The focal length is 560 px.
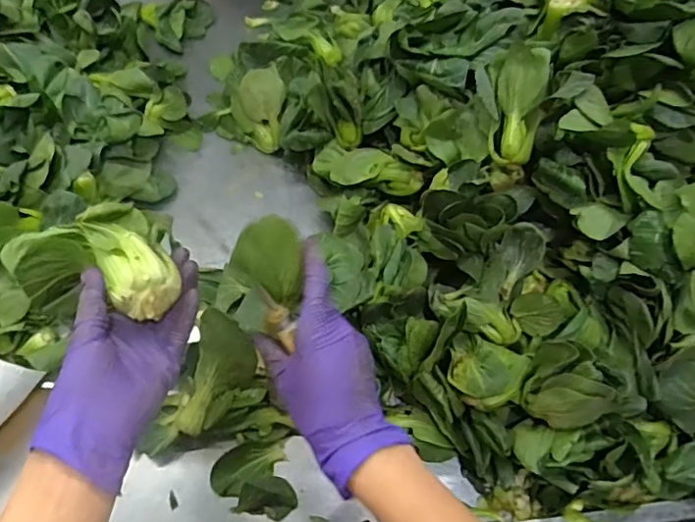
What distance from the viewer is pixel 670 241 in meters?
0.515

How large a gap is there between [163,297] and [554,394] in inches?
14.08

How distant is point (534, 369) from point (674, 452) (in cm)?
16.9

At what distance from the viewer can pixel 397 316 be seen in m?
0.606

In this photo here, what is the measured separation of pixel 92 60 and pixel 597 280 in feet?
2.388

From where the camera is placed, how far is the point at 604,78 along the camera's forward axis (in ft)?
1.975

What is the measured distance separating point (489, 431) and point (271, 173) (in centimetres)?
45.2

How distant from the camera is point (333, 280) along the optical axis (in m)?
0.642

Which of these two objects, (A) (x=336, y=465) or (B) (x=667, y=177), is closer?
(A) (x=336, y=465)

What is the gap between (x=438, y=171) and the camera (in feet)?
2.126

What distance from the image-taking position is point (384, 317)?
1.982 feet

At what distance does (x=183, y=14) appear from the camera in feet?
2.986

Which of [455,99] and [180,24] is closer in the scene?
[455,99]

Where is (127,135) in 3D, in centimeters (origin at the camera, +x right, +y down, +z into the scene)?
(-28.6, -16.2, 72.7)

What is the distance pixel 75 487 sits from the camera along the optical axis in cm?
36.1

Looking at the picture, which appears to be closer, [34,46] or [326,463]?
[326,463]

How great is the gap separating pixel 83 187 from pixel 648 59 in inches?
25.42

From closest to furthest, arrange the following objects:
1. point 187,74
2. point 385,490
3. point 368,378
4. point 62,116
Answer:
point 385,490 < point 368,378 < point 62,116 < point 187,74

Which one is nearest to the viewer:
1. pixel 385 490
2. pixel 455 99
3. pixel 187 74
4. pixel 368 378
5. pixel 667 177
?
pixel 385 490

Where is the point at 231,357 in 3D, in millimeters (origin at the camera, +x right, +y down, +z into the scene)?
(-124, 103, 595)

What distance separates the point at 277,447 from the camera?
2.005ft

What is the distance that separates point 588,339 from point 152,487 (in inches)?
18.43

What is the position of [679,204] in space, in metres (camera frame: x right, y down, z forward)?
(0.311, -0.053, 0.523)
